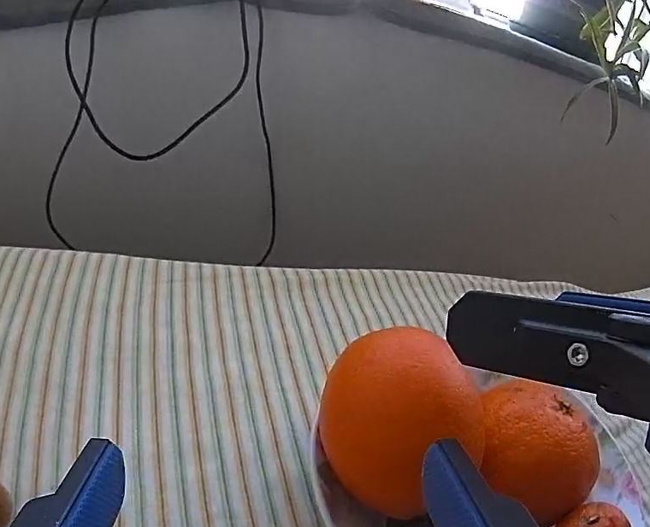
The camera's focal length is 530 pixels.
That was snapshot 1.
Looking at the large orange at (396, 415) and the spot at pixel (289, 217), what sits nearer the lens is the large orange at (396, 415).
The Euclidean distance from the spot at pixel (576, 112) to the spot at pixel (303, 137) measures 33.3 cm.
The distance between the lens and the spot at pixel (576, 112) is 56.4 cm.
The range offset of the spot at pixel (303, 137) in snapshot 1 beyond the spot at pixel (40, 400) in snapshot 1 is 29.3 cm.
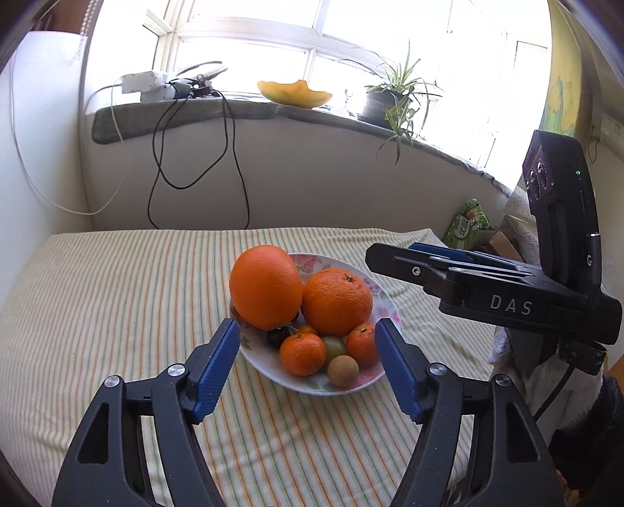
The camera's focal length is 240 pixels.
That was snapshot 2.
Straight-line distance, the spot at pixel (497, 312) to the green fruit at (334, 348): 13.8 cm.
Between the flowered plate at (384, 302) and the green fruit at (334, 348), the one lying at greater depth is the flowered plate.
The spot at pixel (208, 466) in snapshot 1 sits 21.6 cm from the camera.
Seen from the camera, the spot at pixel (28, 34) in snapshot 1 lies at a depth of 37.8 cm.
